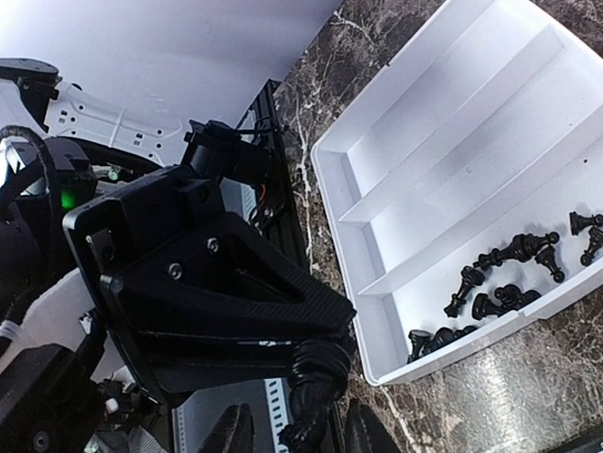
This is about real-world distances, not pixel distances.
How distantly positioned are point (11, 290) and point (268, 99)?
0.59m

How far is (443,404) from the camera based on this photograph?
26.0cm

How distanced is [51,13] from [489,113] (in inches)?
27.06

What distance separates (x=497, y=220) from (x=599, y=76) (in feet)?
0.45

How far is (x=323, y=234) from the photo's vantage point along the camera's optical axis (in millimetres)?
440

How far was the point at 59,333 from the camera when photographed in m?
0.12

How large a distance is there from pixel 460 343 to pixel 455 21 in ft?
0.94

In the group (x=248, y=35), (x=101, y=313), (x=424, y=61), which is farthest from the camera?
(x=248, y=35)

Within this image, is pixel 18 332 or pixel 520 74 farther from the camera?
pixel 520 74

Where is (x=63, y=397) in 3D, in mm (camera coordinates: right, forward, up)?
(-77, 98, -55)

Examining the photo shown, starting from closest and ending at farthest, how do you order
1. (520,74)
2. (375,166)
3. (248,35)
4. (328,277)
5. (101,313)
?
(101,313), (520,74), (375,166), (328,277), (248,35)

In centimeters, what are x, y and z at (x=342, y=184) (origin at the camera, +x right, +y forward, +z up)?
(4.3, 39.9, 4.5)

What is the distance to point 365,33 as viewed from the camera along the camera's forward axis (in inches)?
18.19

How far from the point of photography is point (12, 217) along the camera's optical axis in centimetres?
18.3

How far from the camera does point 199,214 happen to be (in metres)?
0.16

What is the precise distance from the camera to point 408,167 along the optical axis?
32.1cm

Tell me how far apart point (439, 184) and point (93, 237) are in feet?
0.90

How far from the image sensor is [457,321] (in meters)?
0.27

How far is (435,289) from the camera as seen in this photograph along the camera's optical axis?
0.955 feet

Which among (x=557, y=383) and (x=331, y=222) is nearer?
(x=557, y=383)

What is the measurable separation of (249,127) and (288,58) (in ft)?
0.50

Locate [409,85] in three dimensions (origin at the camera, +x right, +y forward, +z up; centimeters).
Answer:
(11.3, 36.6, 14.6)

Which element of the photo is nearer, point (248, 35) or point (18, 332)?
point (18, 332)
